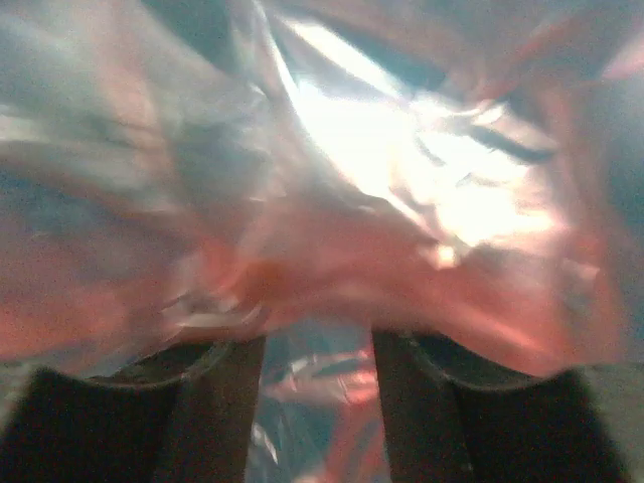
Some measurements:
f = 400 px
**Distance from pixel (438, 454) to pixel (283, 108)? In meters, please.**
~0.126 m.

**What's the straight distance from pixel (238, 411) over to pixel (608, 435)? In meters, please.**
~0.086 m.

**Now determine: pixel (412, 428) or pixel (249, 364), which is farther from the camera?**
Pixel (249, 364).

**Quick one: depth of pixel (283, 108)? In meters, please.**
~0.150 m.

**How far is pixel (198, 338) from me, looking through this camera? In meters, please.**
~0.095 m.

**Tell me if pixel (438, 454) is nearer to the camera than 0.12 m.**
Yes.

